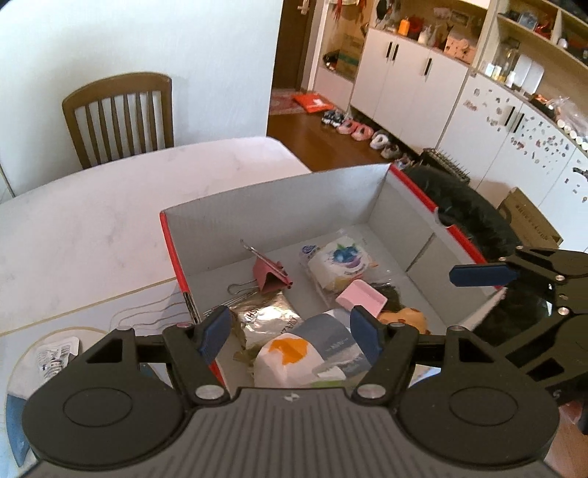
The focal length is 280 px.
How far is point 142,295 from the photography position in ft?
0.910

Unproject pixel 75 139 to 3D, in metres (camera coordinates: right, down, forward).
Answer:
(-0.843, -0.413, 0.769)

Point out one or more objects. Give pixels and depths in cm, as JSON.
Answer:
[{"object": "box", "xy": [276, 205], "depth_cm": 28.7}, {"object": "worktop", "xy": [92, 228], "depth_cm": 32.2}]

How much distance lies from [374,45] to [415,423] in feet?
8.129

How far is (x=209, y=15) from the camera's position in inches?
28.00

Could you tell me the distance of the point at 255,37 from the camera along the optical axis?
2.853 ft

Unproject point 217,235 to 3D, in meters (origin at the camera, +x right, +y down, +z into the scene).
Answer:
(-0.075, -0.010, 0.274)

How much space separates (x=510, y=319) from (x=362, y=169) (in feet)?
1.198

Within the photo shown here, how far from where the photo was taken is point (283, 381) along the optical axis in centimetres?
18.0

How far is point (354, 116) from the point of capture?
2.324 meters

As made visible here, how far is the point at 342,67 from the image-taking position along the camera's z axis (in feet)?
7.142

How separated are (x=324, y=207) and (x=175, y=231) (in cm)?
17.5

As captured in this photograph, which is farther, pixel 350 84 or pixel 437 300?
pixel 350 84

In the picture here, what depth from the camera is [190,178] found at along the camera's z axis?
41.4 cm

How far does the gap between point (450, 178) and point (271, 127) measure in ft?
6.216

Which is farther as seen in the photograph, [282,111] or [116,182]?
[282,111]

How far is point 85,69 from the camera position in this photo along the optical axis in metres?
0.620

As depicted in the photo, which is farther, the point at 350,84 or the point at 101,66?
the point at 350,84
